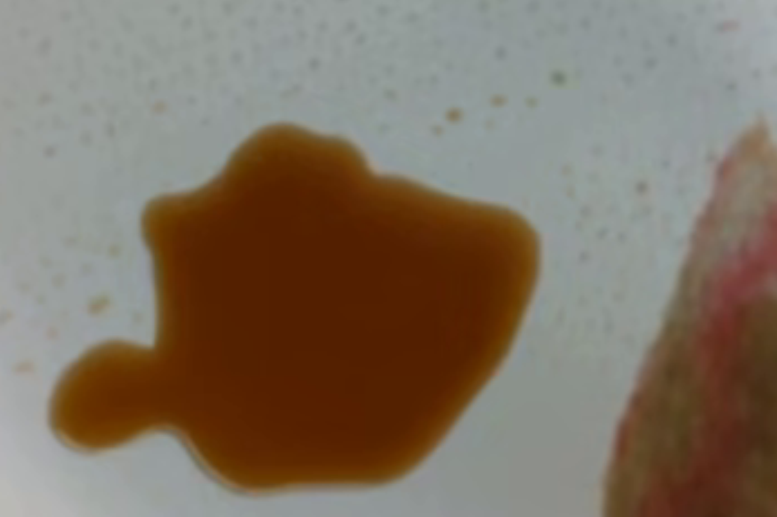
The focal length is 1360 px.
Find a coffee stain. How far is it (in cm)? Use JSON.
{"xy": [307, 336], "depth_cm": 19.8}
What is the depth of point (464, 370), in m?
0.197
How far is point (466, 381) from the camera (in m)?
0.197
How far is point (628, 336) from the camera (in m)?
0.195
